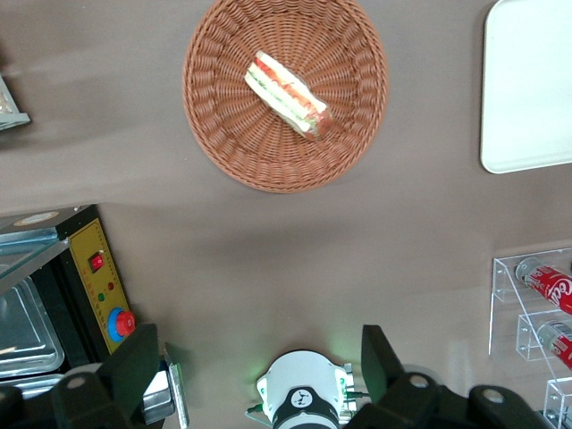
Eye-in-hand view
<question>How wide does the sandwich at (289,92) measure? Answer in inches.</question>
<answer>Roughly 2.0 inches.</answer>
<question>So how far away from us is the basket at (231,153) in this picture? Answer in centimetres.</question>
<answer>54.8 centimetres or so.</answer>
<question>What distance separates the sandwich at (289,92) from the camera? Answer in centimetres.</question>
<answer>45.5 centimetres.</answer>
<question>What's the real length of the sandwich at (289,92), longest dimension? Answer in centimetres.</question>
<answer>I'd guess 14.3 centimetres.</answer>
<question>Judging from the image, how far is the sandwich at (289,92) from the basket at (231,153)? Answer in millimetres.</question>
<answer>144 millimetres</answer>
